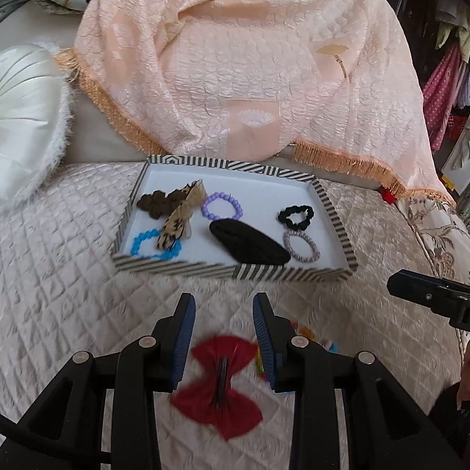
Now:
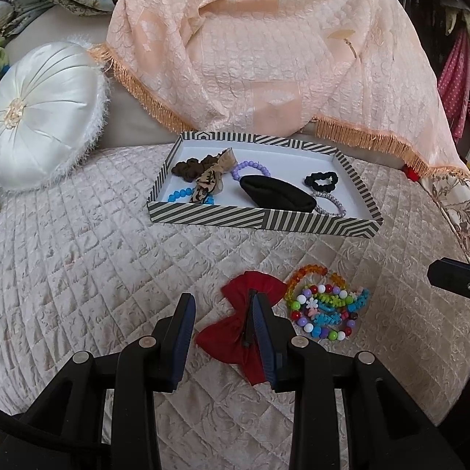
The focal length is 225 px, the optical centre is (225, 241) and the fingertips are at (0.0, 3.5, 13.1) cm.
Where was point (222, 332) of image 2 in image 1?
[194, 397]
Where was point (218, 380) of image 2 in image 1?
[195, 436]
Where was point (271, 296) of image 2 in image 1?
[241, 358]
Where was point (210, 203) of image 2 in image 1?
[178, 255]
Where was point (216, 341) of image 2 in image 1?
[190, 403]
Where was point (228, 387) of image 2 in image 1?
[204, 442]
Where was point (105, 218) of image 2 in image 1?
[68, 261]
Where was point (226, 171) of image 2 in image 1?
[194, 208]
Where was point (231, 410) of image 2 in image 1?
[209, 460]
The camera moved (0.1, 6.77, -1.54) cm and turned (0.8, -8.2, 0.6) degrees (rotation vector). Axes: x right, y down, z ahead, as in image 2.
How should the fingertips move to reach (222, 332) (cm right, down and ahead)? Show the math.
Same point in image 1: (194, 397)
Lens distortion: too large to triangulate
Depth by eye ≈ 18.5 cm
Right of the camera ≈ -0.3 cm
Down from the camera ≈ 7.9 cm
Offset = (right, down, depth) − fingertips = (-0.3, 7.9, 18.5) − (0.0, 3.5, 13.1) = (-0.3, 4.4, 5.4) cm
Between the fingers? no
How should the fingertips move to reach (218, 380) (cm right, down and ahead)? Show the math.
Same point in image 1: (195, 436)
Lens distortion: too large to triangulate
Depth by eye ≈ 16.8 cm
Right of the camera ≈ -0.6 cm
Down from the camera ≈ 12.0 cm
Offset = (right, down, depth) − fingertips = (-0.6, 12.0, 16.8) − (0.0, 3.5, 13.1) = (-0.6, 8.5, 3.7) cm
Between the fingers? no
